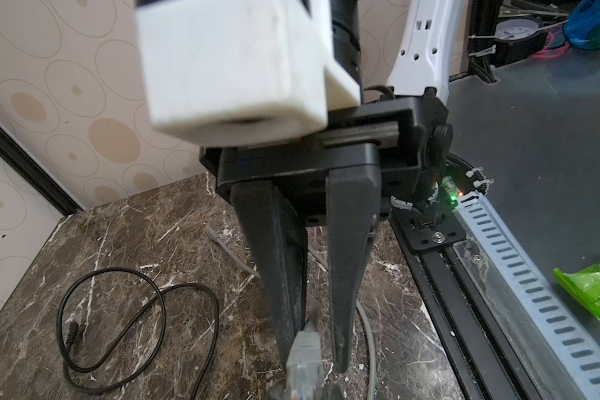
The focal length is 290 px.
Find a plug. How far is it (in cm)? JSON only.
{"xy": [302, 392], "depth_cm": 9.3}
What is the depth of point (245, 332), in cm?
37.1
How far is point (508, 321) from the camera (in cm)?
29.7
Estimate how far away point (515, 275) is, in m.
0.325
